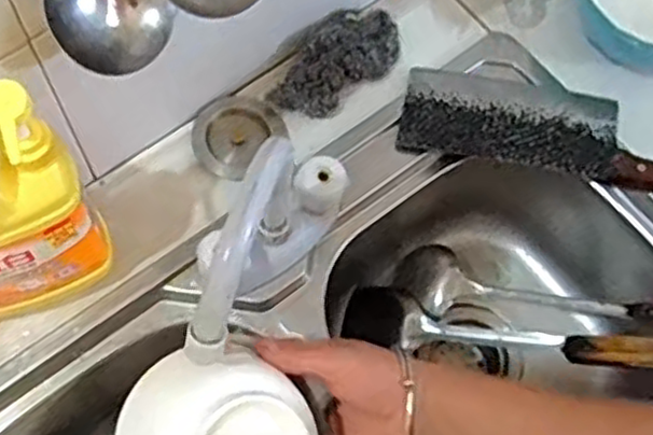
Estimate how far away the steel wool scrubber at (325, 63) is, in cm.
71.2
